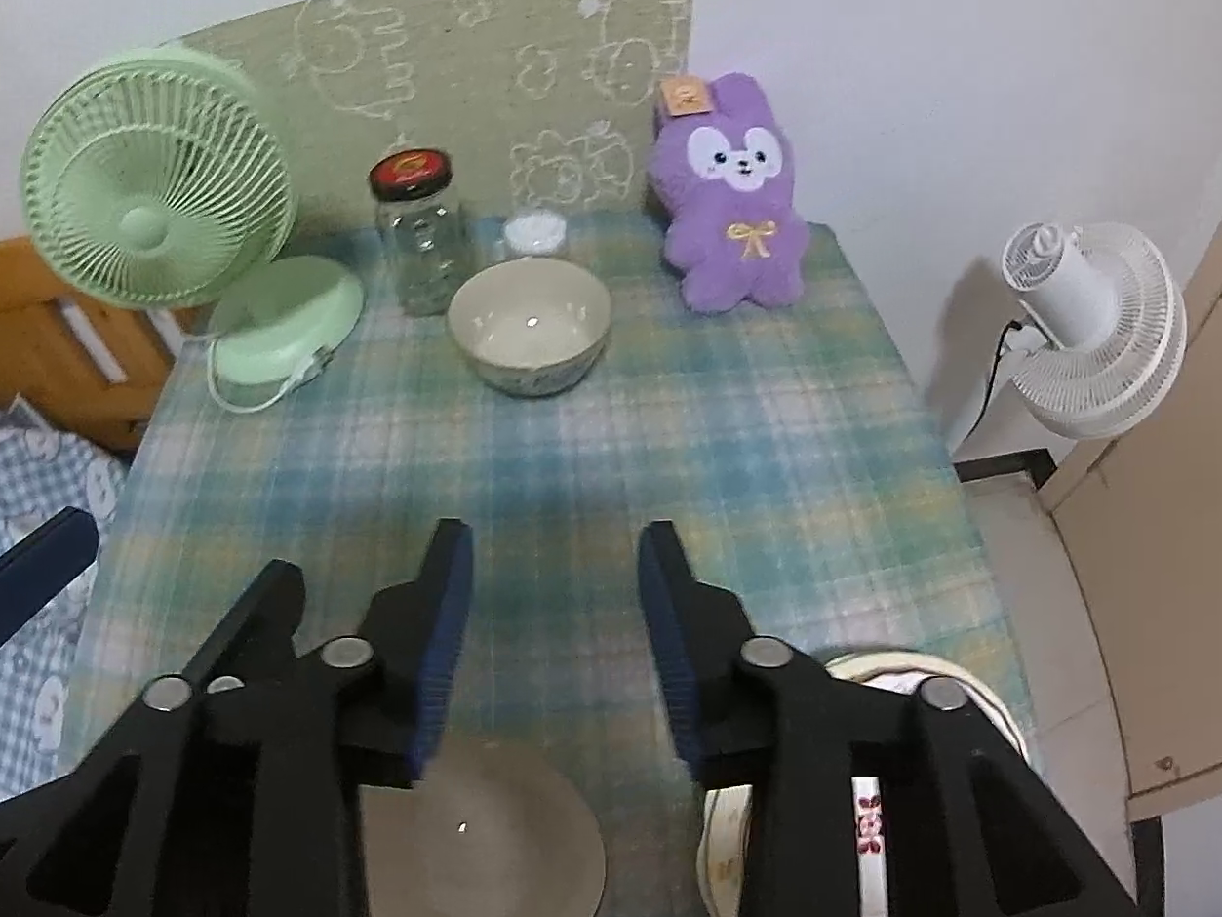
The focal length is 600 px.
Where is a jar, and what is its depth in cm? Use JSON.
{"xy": [418, 209], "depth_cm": 46.1}
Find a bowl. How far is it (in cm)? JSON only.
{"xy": [532, 323], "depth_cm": 48.4}
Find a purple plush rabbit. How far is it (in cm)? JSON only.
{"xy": [722, 169], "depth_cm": 47.8}
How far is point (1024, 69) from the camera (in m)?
0.457
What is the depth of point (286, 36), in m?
0.450
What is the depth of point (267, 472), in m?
0.439
